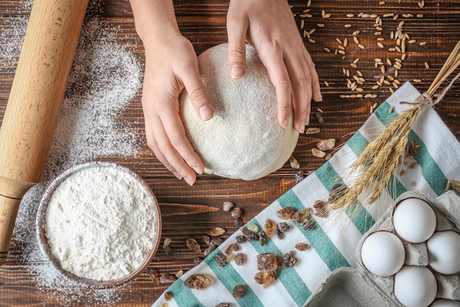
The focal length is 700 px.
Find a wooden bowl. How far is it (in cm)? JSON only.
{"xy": [56, 262], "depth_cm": 73.6}
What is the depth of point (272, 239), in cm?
78.2
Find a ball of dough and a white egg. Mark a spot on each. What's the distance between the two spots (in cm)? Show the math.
Ball of dough: at (237, 120), depth ≈ 68.0 cm
White egg: at (383, 253), depth ≈ 70.0 cm
Offset across the image ≈ 19.7 cm
Depth offset = 70.0 - 68.0 = 2.0 cm
Straight-line distance = √(offset across the image² + depth offset²) = √(19.7² + 2.0²) = 19.8 cm
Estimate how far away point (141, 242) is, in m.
0.74
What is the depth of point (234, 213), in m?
0.78
